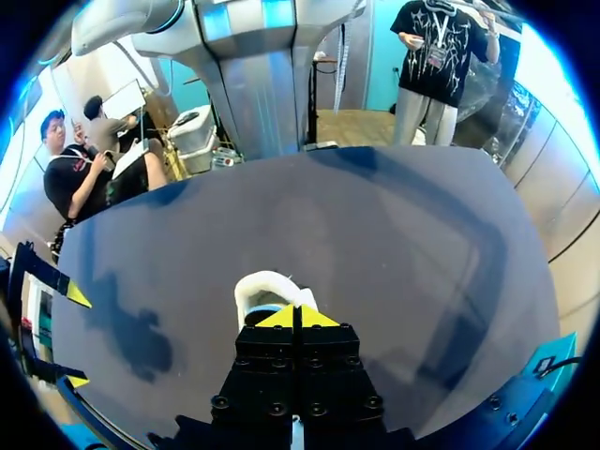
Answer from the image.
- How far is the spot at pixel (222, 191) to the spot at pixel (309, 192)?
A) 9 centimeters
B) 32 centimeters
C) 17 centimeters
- C
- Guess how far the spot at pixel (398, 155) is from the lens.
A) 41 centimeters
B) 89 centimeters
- A
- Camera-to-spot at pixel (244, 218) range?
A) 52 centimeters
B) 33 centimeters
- B
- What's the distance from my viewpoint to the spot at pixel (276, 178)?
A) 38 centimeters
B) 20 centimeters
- A
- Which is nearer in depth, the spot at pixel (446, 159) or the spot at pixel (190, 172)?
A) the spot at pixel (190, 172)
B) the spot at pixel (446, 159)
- B
